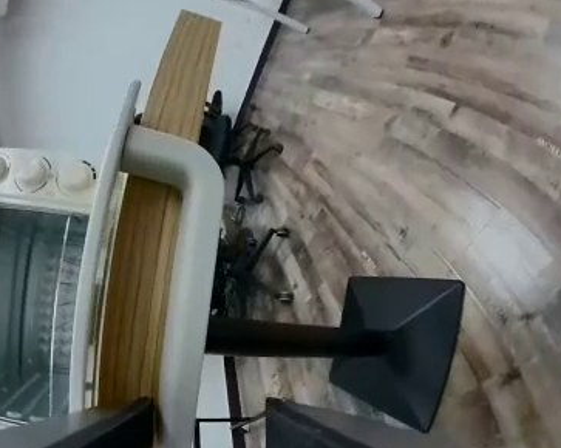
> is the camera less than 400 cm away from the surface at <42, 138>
yes
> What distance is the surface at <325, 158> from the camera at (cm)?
123.3 cm
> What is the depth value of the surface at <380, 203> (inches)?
34.4 in
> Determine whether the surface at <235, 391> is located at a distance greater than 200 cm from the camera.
no
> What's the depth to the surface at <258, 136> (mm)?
1967 mm
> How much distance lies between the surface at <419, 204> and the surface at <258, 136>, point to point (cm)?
150.1 cm
